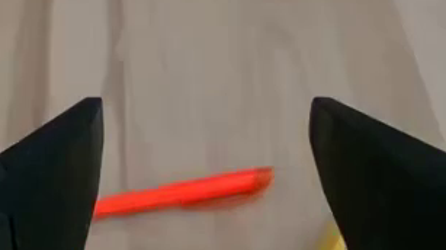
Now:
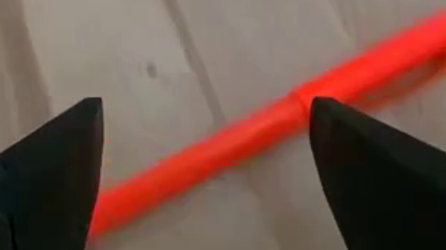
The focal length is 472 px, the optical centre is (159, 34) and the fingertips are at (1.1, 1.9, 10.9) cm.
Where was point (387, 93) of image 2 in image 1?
[214, 204]
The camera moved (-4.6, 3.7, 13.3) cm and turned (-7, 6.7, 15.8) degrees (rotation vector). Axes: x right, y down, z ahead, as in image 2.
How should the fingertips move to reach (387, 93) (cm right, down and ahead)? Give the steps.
Match in image 1: (214, 204)
Lens distortion: small
With the camera's turn undone = (214, 204) rotated by (7, -6.7, -15.8) degrees = (193, 128)
Disparity in x = 193 - 387 = -194 px
Pixels from centre = 193 - 159 = 34 px
Depth = (focal length * move right - pixels from centre * move ahead) / disparity = (472 * (-4.6) - 34 * 13.3) / (-194) = (-2171.2 - 452.2) / (-194) = -2623.4 / (-194) = 13.5 cm
Right of the camera = (x - centre x) * depth / focal length = (387 - 159) * 13.5 / 472 = 6.5 cm
Down from the camera = (y - centre y) * depth / focal length = (93 - 34) * 13.5 / 472 = 1.7 cm
Offset = (right, down, depth) - fingertips = (6.5, 1.7, 13.5) - (1.1, 1.9, 10.9) = (5.4, -0.2, 2.6) cm
Between the fingers? no
